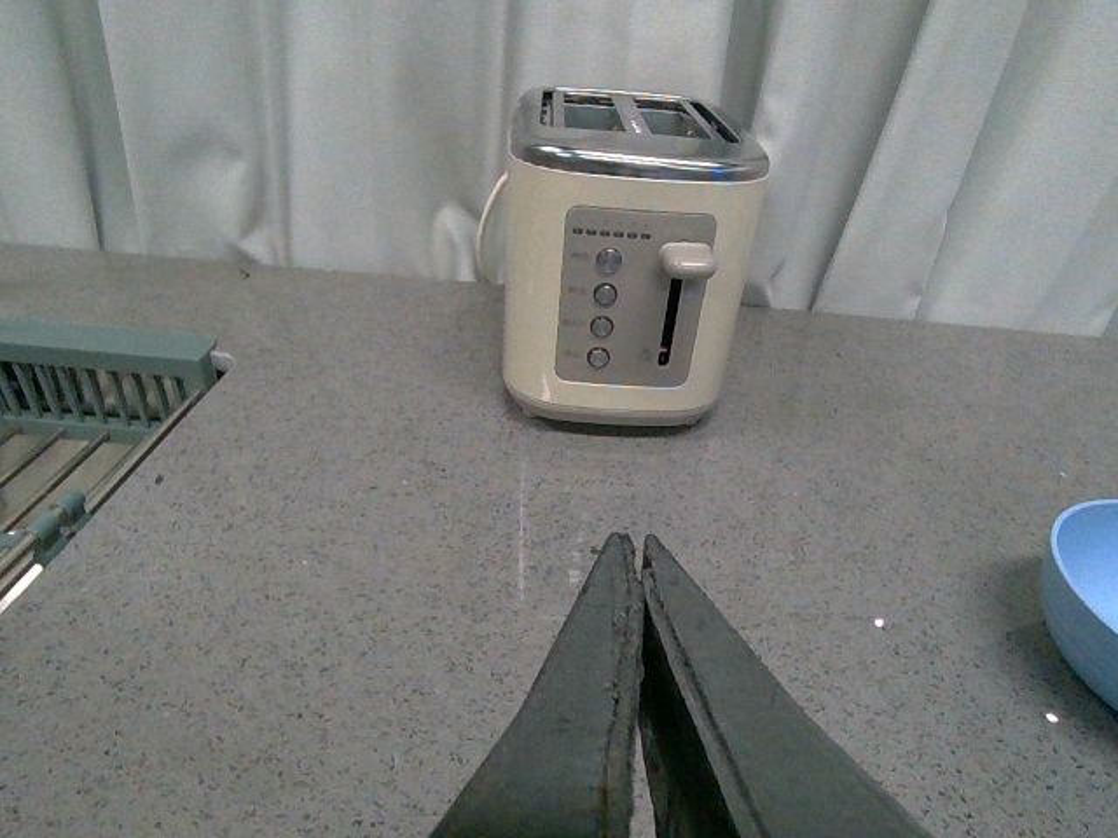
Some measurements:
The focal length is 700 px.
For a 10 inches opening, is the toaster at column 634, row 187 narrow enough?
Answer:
Yes
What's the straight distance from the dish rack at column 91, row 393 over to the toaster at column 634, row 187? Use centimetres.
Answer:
Approximately 47.7 centimetres
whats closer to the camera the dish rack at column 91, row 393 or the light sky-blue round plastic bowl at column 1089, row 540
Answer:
The light sky-blue round plastic bowl
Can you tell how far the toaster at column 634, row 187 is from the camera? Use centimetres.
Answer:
Approximately 38.0 centimetres
